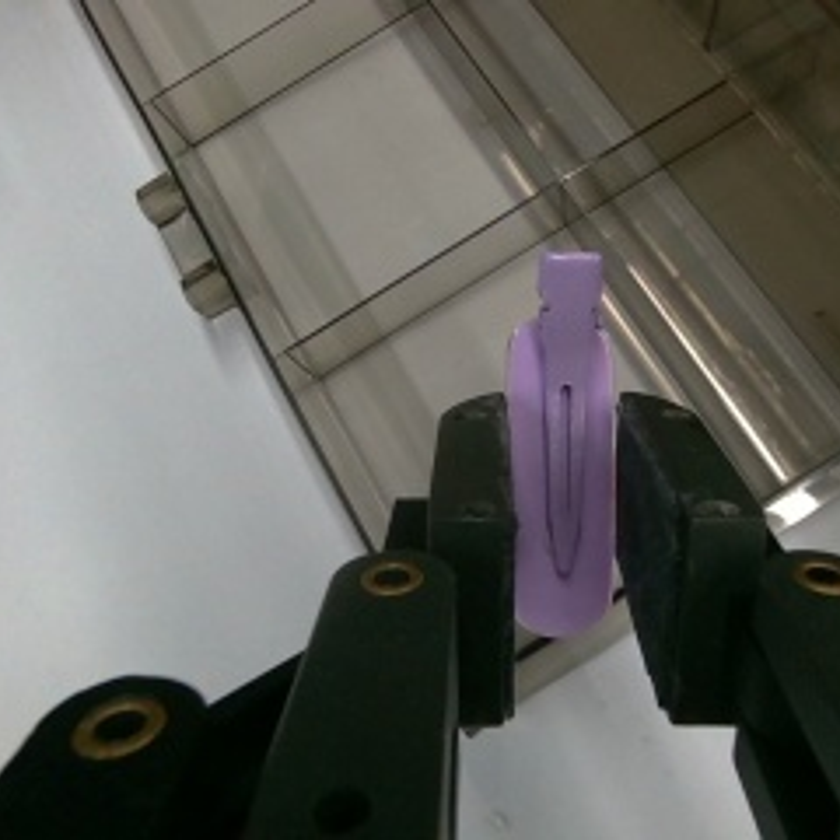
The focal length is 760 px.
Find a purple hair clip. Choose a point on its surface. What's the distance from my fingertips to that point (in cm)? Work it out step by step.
Where the fingertips would meet: pixel (562, 463), depth ≈ 11.2 cm
Purple hair clip: pixel (561, 481), depth ≈ 9.5 cm
Ahead = object depth - fingertip depth = 9.5 - 11.2 = -1.7 cm
Right of the fingertips ≈ -0.1 cm
Down from the fingertips ≈ 0.1 cm
Distance = √(ahead² + right² + down²) = √((-1.7)² + (-0.1)² + 0.1²) = 1.7 cm
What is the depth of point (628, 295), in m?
0.16
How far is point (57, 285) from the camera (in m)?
0.18
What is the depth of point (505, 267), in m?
0.17
